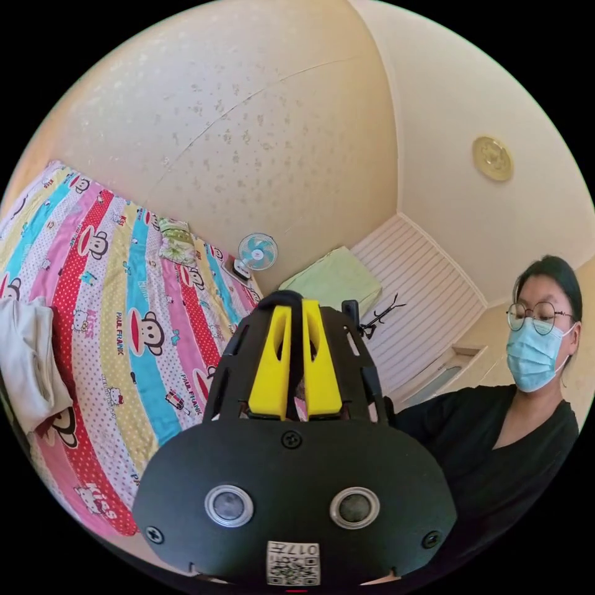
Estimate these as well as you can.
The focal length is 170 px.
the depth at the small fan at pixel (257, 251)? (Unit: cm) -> 168.0 centimetres
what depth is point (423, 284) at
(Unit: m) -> 2.550 metres
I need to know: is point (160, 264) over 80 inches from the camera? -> no
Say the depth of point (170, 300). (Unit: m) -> 0.825 metres
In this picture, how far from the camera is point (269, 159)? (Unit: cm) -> 125.0 centimetres
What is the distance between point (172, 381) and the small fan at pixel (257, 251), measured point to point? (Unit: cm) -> 140.0 centimetres
